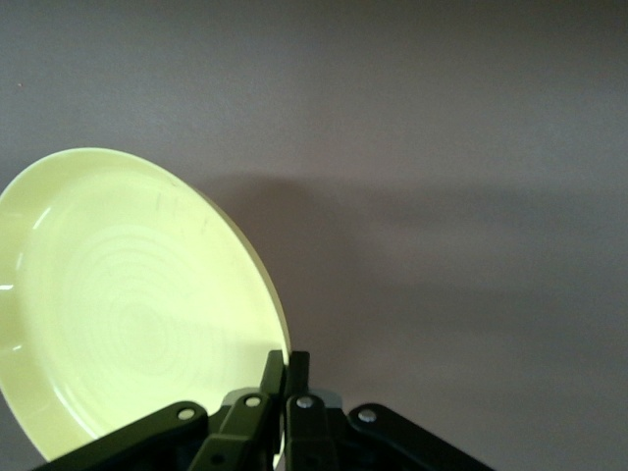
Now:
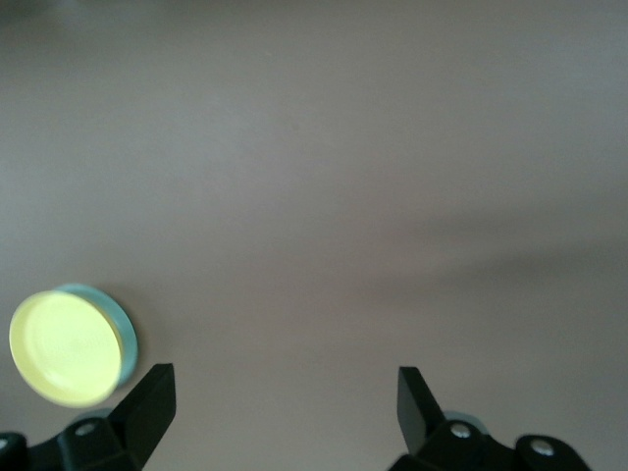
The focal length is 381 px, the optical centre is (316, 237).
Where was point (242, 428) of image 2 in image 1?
out of view
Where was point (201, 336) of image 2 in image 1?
out of view
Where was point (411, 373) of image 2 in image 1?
on the gripper
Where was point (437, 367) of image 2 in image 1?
out of view
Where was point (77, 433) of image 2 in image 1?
on the gripper
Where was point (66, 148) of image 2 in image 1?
out of view
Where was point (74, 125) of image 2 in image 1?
out of view
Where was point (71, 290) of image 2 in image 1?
out of view
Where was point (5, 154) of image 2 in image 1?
out of view
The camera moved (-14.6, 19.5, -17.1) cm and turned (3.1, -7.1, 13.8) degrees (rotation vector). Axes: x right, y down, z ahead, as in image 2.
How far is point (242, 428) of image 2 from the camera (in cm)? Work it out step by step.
Same point in image 1: out of view, so can't triangulate
Estimated depth ≈ 60.7 cm
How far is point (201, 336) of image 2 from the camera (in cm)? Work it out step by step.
Same point in image 1: out of view, so can't triangulate
Estimated depth ≈ 58.7 cm
